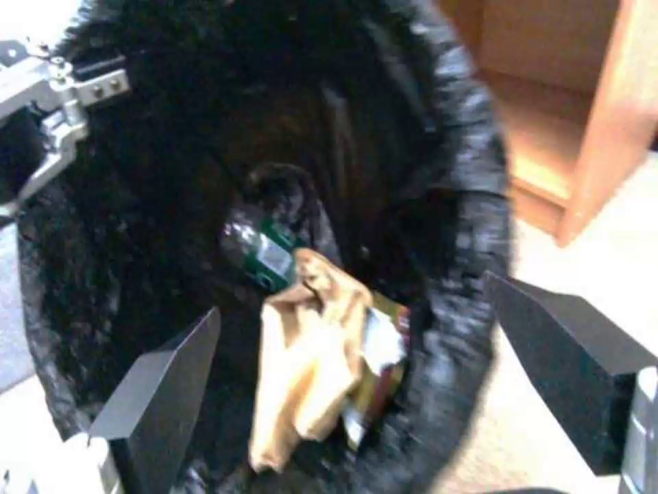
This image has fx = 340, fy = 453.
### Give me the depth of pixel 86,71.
194 millimeters.

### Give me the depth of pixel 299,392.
214 millimeters.

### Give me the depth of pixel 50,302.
218 millimeters.

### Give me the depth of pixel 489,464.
365 millimeters.

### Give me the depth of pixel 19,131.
170 millimeters.

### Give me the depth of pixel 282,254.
325 millimeters.

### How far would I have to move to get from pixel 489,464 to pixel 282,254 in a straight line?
285 millimeters.

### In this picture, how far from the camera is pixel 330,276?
272 millimeters.

